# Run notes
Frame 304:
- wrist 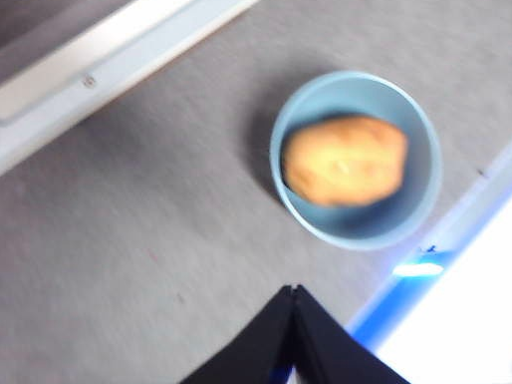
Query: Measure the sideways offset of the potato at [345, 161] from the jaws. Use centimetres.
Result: 3.4 cm to the right
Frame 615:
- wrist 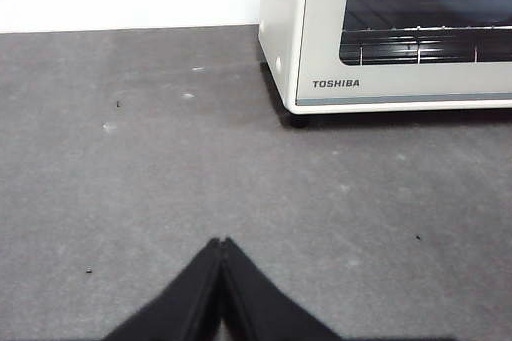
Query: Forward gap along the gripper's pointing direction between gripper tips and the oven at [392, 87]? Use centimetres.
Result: About 29.0 cm
